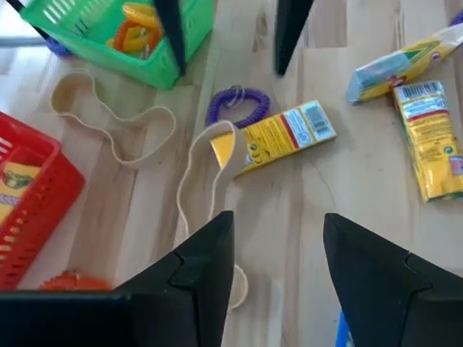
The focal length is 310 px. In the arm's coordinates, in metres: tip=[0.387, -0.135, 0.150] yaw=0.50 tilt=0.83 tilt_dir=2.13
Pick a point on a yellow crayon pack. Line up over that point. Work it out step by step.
Yellow crayon pack: at (283, 136)
Spot straight below the gripper: (276, 285)
Offset right in the image ≈ 0.009 m
Offset up in the image ≈ 0.109 m
Image right, in the arm's axes = (cos(yaw), sin(yaw)) = (cos(0.50), sin(0.50)) = (0.878, 0.479)
Image up, in the arm's axes = (-sin(yaw), cos(yaw)) = (-0.479, 0.878)
Move = offset right · image right + offset up · image up = 0.009 · (0.878, 0.479) + 0.109 · (-0.479, 0.878) = (-0.044, 0.100) m
Goal = tip + move = (0.387, -0.135) + (-0.044, 0.100) = (0.343, -0.035) m
Distance to move = √((-0.044)² + 0.100²) = 0.109 m
Lined up before the move (within 0.02 m)? 0.109 ≥ 0.02, so no
